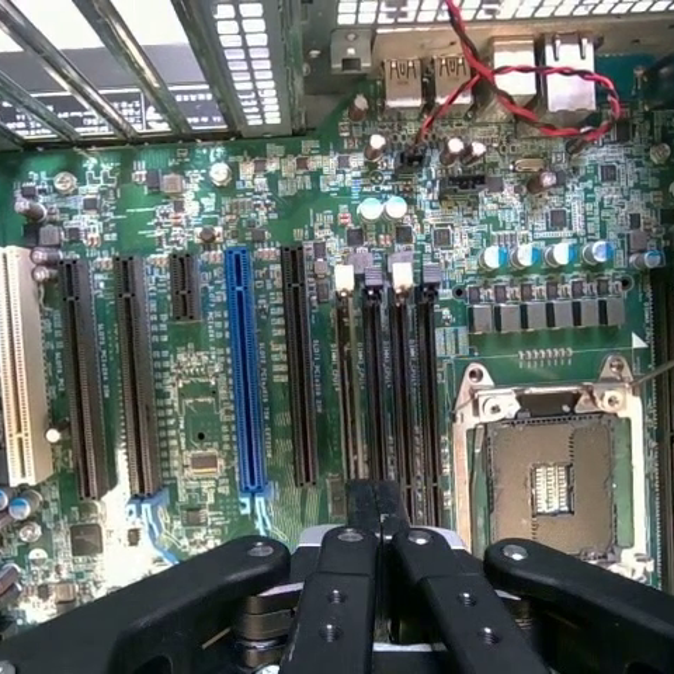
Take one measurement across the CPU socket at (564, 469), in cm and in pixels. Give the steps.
Physical size ≈ 7.8 cm
Endpoints: (452, 475), (644, 466)
Size in the image = sqrt((644 - 452)^2 + (475 - 466)^2) = 192 px
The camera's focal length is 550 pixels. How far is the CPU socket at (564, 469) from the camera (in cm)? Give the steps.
Distance from the camera = focal length * physical size / size in the image = 550 * 7.8 / 192 = 22.3 cm
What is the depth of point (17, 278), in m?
0.194
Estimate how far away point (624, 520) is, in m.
0.219
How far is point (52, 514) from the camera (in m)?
0.213
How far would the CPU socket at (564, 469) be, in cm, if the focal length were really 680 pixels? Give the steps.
Distance from the camera = focal length * physical size / size in the image = 680 * 7.8 / 192 = 27.6 cm
